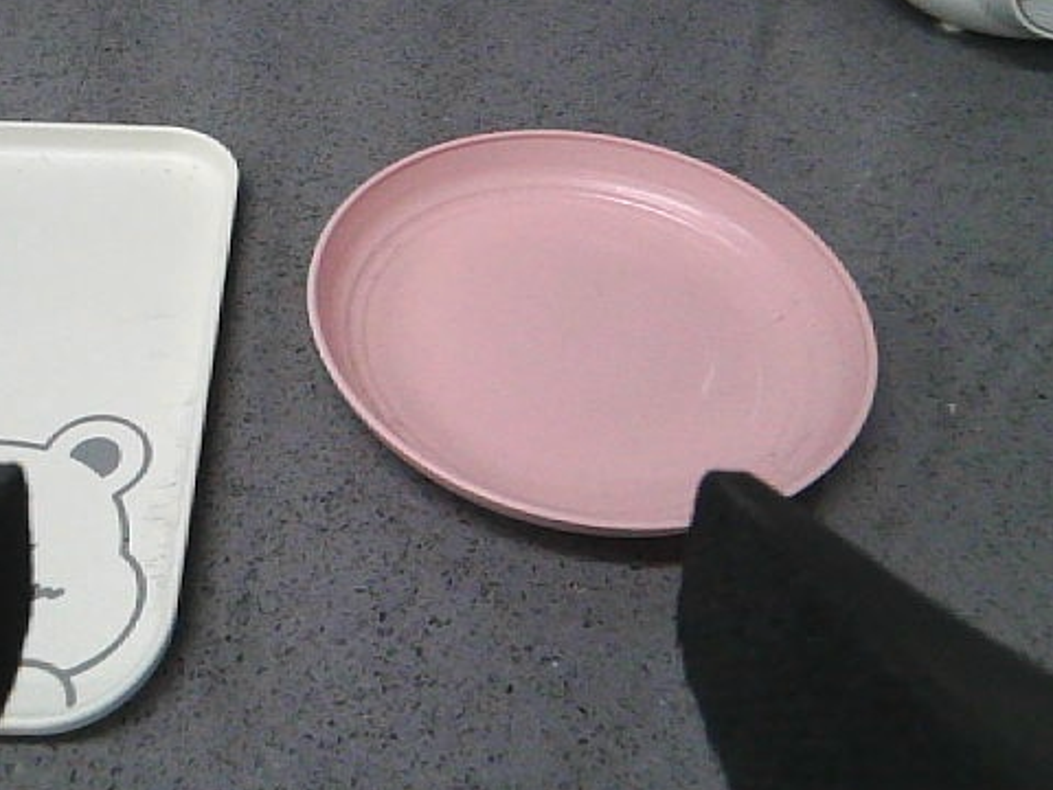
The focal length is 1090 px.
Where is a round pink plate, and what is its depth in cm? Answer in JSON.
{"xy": [575, 321], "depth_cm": 41.2}
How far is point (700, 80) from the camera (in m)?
0.552
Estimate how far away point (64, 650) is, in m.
0.312
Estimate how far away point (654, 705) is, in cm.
31.2
